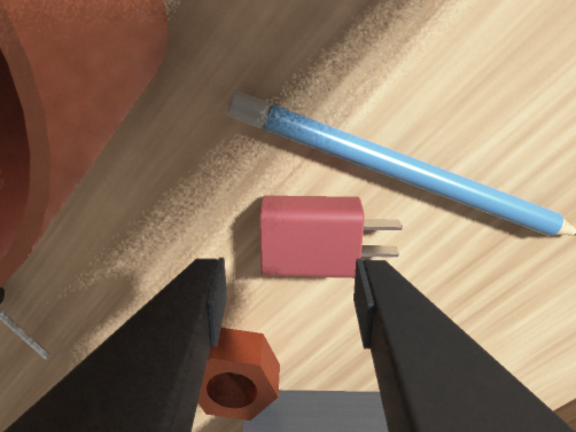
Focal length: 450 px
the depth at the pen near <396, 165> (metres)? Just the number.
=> 0.171
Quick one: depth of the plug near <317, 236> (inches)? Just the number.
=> 7.0
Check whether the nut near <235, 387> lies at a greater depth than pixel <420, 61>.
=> yes
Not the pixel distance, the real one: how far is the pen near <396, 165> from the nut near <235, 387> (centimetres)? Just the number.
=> 14.0
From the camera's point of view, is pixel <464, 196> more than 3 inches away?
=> yes
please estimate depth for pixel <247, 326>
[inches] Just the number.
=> 8.8
